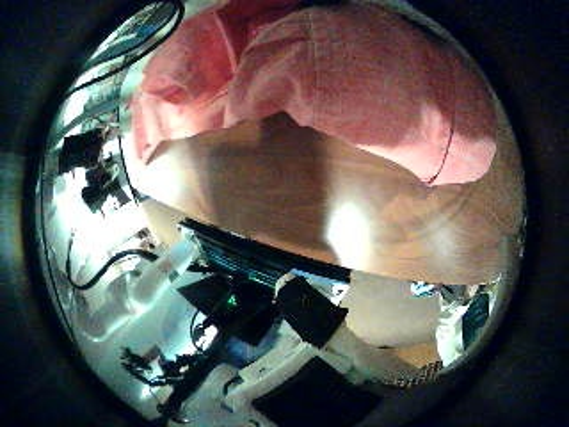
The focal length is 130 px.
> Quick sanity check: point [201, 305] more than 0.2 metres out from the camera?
Yes.
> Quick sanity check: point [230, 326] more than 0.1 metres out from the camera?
Yes.
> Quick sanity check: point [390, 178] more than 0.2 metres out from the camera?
No.
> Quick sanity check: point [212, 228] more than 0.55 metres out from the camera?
No.
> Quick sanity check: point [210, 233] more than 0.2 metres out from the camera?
Yes.
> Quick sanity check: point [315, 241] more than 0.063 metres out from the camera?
Yes.
